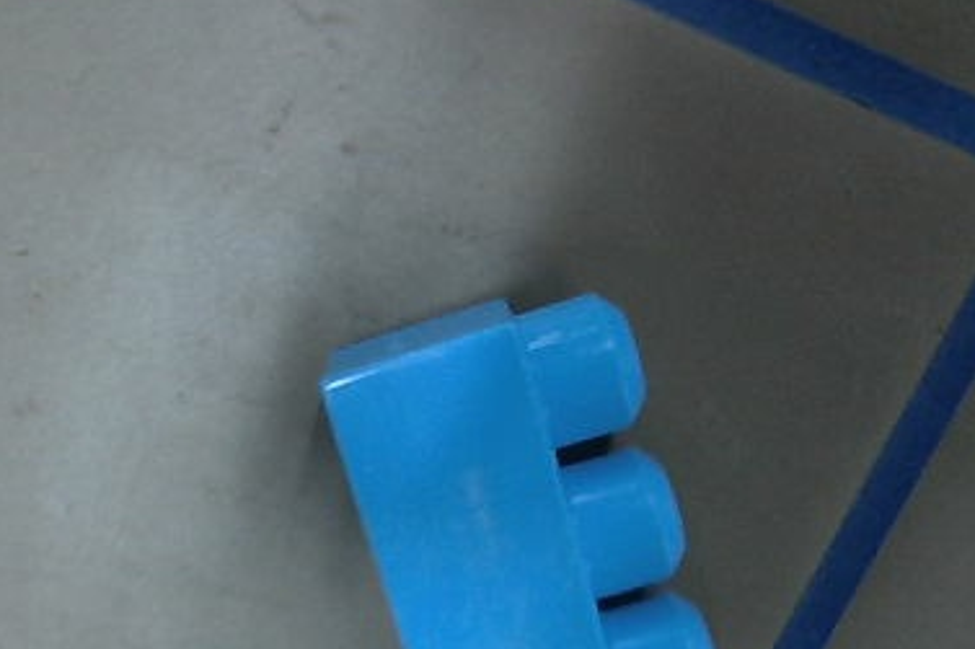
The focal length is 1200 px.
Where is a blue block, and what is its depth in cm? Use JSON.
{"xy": [500, 544], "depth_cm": 22.5}
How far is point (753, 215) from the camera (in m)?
0.24
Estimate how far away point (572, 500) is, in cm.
23.1
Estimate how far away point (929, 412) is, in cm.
24.6
